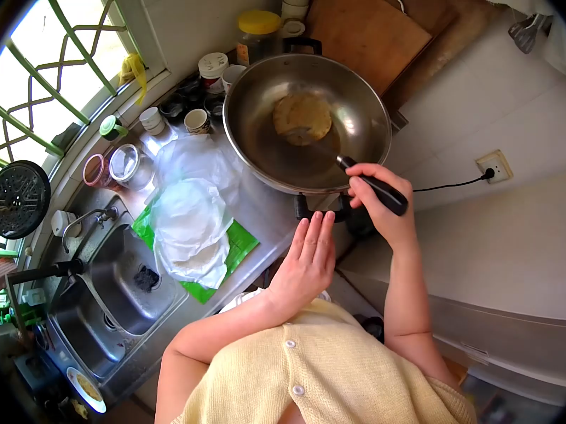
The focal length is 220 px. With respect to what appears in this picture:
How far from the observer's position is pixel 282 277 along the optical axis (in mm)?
303

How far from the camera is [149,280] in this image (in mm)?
667

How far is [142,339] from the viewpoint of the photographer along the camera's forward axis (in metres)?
0.475

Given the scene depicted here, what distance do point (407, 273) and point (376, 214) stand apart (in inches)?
4.15

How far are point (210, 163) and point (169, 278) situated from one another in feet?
1.406

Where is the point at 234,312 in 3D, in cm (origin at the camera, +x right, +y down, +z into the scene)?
(-7.4, 14.9, 29.6)

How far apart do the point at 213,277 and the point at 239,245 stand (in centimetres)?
10.7

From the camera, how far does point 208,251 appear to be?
522mm

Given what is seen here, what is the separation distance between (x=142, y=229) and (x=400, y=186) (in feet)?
1.938

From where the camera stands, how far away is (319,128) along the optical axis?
51.2 centimetres

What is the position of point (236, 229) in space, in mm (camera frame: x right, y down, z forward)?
(-116, 43, 538)

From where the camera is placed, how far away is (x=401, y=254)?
0.266m

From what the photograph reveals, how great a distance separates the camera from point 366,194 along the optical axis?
25.7 cm

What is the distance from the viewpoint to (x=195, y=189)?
51.6cm

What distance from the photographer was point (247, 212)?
0.564 meters

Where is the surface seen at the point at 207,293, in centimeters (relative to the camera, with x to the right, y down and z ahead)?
(-19.6, 20.9, 50.9)

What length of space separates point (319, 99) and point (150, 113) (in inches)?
18.63
